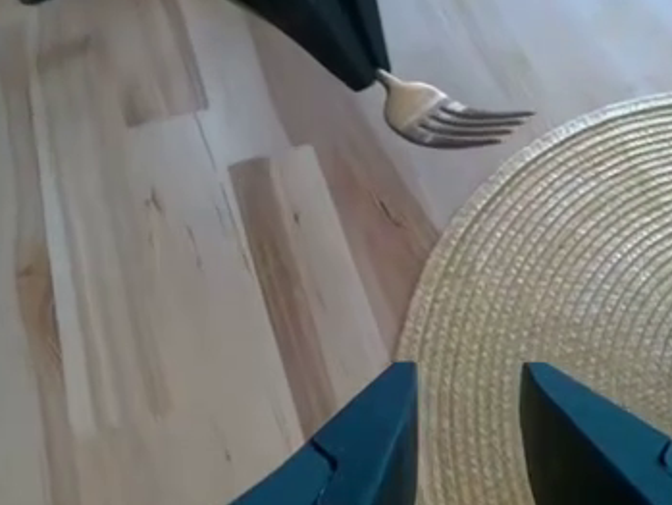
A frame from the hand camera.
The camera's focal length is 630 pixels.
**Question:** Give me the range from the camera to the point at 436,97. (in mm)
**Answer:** about 235 mm

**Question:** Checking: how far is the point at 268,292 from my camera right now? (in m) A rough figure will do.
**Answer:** about 0.29 m

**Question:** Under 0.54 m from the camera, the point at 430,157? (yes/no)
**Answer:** yes

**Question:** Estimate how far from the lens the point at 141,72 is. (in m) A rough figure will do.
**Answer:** about 0.36 m

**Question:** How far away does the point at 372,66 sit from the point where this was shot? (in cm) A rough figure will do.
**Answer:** about 25 cm

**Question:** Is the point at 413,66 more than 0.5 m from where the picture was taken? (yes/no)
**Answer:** no

